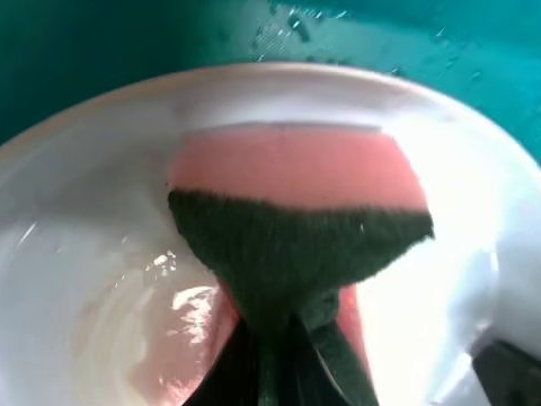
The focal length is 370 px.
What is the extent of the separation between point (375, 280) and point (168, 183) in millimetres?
73

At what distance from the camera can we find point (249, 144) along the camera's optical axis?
95mm

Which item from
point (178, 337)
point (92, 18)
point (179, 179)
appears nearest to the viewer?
point (92, 18)

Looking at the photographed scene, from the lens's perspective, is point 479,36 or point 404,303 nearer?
point 479,36

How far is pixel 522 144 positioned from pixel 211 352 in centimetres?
11.4

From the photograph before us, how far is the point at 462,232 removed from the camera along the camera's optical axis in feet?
0.385

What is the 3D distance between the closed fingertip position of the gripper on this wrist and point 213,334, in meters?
0.028

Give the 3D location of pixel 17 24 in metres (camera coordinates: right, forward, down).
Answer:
(-0.051, 0.073, -0.036)

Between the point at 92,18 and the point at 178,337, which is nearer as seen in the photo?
the point at 92,18

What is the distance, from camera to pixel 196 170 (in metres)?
0.095

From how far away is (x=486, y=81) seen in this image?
96 mm

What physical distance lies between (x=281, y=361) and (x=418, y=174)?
6.7 centimetres

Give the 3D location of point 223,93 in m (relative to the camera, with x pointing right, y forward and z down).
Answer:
(-0.011, 0.088, -0.026)

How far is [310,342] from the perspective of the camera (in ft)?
0.250

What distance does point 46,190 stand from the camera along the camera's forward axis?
0.092 m

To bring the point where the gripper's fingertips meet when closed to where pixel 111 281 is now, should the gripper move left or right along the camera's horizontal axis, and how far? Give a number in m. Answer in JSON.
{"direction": "left", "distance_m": 0.046}

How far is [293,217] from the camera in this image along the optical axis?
9.4 centimetres

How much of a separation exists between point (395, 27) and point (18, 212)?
0.342 feet

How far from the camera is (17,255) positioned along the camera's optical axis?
0.321 ft

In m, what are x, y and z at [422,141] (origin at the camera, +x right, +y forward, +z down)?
(0.042, 0.103, -0.017)

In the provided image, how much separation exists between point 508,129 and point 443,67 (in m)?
0.029

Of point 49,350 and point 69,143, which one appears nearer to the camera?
point 69,143

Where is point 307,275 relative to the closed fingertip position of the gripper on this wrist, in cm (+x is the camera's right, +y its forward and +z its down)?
(1.1, -0.1, -1.5)

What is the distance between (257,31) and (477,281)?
109 mm

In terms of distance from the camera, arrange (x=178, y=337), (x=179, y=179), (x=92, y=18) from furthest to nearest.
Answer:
(x=178, y=337) → (x=179, y=179) → (x=92, y=18)

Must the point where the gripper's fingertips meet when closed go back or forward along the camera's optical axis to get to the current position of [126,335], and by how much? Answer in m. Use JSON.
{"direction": "forward", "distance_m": 0.021}

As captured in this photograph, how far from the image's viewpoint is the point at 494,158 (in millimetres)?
108
